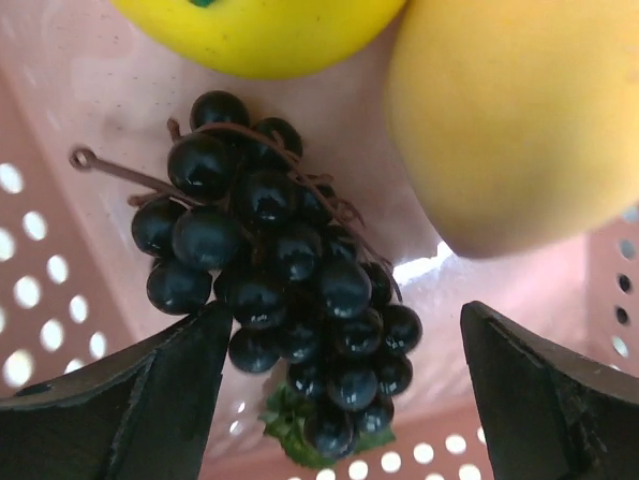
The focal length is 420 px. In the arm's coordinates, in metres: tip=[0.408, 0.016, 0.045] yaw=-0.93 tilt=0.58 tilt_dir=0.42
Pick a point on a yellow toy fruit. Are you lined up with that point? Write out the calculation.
Yellow toy fruit: pixel (535, 112)
Spot straight below the gripper: (346, 312)
Error right in the image ≈ 0.033 m
Error up in the image ≈ 0.065 m
Image right, in the arm's axes = (cos(yaw), sin(yaw)) = (cos(-0.93), sin(-0.93)) = (0.598, -0.802)
Image up, in the arm's axes = (-sin(yaw), cos(yaw)) = (0.802, 0.598)
Move = error right × image right + error up × image up = 0.033 × (0.598, -0.802) + 0.065 × (0.802, 0.598) = (0.072, 0.012) m
Target = tip + move = (0.408, 0.016) + (0.072, 0.012) = (0.480, 0.028) m
Distance to move = √(0.072² + 0.012²) = 0.073 m
Lined up (within 0.02 m)? 0.073 ≥ 0.02, so no
